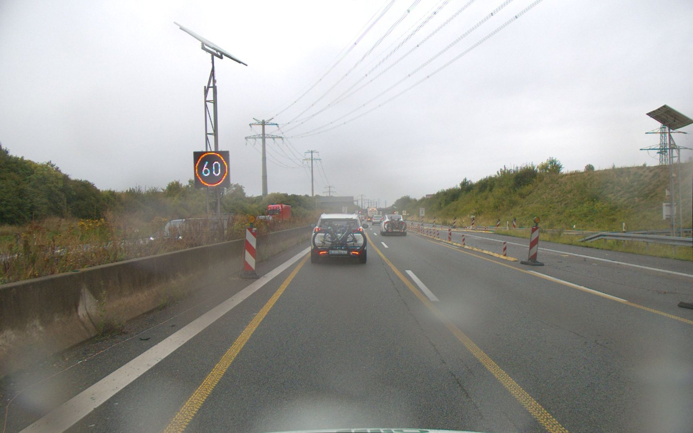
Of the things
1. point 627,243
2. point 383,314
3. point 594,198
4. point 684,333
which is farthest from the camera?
point 594,198

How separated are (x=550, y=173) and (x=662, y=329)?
7574 centimetres

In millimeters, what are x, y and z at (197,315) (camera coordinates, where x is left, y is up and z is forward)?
(2371, -1498, 8912)

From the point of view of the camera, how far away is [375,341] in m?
7.22

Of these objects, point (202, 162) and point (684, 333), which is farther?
point (202, 162)

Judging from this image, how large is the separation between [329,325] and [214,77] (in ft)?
42.5

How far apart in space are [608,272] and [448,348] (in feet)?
35.6

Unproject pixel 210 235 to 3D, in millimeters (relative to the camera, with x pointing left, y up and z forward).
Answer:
(4115, -613, 17002)

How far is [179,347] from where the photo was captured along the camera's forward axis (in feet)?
22.0

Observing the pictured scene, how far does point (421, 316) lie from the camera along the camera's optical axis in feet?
29.4

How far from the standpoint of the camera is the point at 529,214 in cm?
6794

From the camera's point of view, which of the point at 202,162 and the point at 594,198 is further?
the point at 594,198

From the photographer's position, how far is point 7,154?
186 feet

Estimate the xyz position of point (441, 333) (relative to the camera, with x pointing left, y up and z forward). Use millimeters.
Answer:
(-1176, -1513, 7671)

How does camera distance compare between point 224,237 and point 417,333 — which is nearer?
point 417,333

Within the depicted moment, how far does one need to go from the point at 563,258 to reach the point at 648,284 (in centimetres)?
814

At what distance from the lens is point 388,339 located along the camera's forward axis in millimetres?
7264

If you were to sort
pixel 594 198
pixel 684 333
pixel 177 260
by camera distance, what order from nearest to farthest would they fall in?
pixel 684 333 < pixel 177 260 < pixel 594 198

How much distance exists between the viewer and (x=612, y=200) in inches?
2231

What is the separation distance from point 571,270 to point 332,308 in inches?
387

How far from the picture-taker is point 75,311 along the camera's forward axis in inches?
265

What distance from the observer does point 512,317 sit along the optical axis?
29.0 ft

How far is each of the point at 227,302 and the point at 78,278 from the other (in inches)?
141
